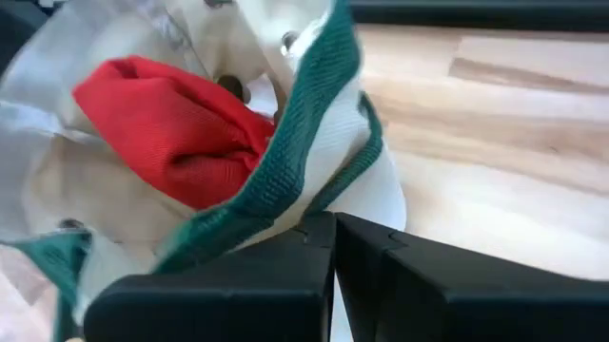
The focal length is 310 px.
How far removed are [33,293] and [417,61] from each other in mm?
396

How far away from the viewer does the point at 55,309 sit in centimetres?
26.5

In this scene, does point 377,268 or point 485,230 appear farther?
point 485,230

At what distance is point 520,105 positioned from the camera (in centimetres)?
20.0

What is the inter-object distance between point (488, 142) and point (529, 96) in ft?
0.138

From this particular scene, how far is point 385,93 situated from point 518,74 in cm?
8.8

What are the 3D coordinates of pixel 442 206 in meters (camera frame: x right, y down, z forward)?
(0.085, 0.021, 0.189)

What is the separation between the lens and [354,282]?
0.079 m

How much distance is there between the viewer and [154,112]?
0.504 feet

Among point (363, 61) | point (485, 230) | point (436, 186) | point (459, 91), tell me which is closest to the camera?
point (485, 230)

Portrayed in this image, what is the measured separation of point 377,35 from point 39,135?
0.256 metres

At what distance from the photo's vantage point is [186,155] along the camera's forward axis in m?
0.157

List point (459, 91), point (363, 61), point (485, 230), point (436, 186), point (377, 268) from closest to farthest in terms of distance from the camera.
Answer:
point (377, 268) < point (485, 230) < point (436, 186) < point (459, 91) < point (363, 61)

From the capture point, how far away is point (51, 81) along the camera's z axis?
0.176m

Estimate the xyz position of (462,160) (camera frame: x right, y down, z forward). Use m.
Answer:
(0.102, -0.008, 0.198)

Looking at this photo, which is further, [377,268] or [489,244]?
[489,244]

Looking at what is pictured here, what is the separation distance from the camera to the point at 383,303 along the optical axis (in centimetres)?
6.3

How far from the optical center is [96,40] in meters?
0.183

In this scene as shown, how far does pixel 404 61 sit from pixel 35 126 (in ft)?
0.831

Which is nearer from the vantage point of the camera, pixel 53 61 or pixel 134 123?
pixel 134 123

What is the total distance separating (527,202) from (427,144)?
0.219 ft

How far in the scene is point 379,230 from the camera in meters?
0.080

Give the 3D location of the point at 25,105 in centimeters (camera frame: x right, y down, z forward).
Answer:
(-15.5, -3.7, 17.0)
